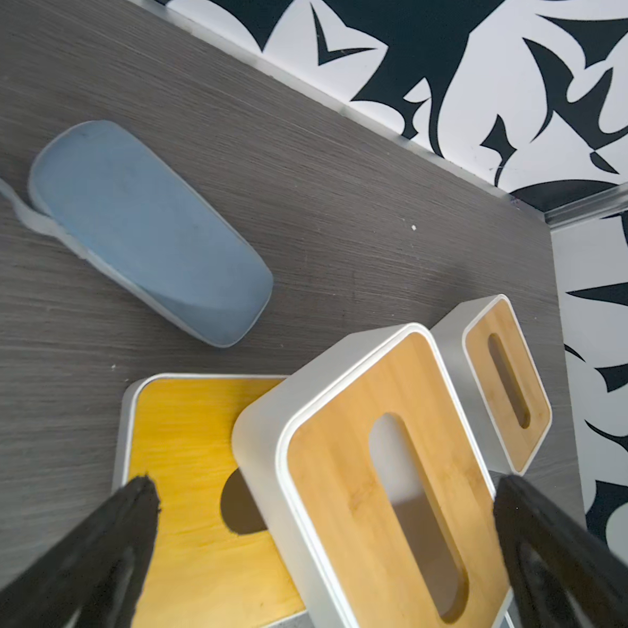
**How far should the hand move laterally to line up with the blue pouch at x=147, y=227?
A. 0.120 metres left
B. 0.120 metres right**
A. 0.120 metres left

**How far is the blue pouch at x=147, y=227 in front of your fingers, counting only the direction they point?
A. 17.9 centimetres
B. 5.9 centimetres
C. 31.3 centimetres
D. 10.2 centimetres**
A. 17.9 centimetres

